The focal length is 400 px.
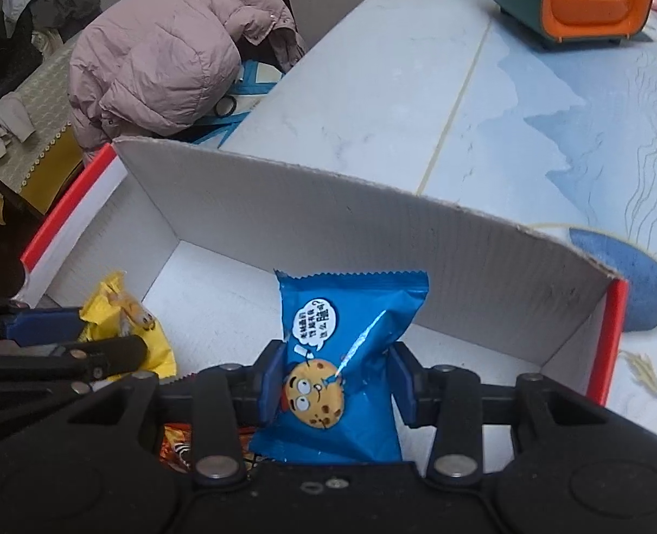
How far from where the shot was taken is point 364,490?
54mm

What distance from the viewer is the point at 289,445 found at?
0.13 m

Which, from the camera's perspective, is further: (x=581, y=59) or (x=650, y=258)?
(x=581, y=59)

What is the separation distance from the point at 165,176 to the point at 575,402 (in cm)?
23.5

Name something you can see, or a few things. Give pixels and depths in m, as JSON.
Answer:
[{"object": "yellow packet", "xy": [129, 326], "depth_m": 0.186}, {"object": "blue cookie packet", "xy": [340, 353], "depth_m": 0.132}, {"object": "box", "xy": [324, 234], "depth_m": 0.201}]

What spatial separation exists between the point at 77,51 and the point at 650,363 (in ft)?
3.49

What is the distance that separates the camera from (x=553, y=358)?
0.18 metres

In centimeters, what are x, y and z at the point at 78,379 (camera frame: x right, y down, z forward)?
(-9.6, 4.3, 12.9)

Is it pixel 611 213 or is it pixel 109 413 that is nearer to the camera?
pixel 109 413

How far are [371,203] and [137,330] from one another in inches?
5.18

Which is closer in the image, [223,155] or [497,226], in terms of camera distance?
[497,226]

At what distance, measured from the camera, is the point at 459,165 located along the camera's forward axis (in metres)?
0.29

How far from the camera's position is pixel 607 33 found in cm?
32.7

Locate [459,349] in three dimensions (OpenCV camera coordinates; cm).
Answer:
(7.5, 4.8, 22.2)

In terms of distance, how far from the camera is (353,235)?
190 millimetres

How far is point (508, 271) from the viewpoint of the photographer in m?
0.15

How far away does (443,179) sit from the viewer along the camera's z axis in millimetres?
290

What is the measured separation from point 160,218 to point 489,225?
23.1 cm
